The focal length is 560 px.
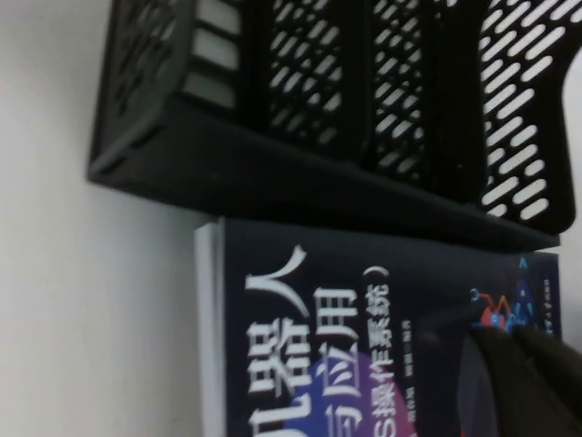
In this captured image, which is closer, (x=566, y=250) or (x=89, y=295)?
(x=89, y=295)

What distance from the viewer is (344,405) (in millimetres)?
298

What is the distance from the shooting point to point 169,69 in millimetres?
224

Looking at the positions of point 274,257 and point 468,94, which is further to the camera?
point 468,94

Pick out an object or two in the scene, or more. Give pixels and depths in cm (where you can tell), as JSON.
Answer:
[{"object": "book", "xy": [346, 346], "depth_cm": 30.8}, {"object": "stand", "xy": [365, 104]}]

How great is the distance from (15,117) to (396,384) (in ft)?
0.817

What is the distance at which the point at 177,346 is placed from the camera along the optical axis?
0.993ft

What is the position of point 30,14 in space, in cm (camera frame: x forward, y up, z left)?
(30.0, 10.8, 13.8)

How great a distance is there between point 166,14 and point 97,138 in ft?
0.269

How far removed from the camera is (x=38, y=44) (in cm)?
29.9

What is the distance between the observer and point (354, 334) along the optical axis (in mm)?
313

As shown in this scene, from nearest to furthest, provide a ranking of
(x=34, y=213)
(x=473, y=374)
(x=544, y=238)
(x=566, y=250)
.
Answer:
1. (x=473, y=374)
2. (x=34, y=213)
3. (x=544, y=238)
4. (x=566, y=250)

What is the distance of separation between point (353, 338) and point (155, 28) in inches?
7.42

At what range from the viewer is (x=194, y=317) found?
313mm

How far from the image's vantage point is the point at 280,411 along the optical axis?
0.275 metres

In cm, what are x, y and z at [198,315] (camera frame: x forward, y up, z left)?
(30.2, -5.2, 5.0)

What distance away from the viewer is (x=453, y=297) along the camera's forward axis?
370 millimetres
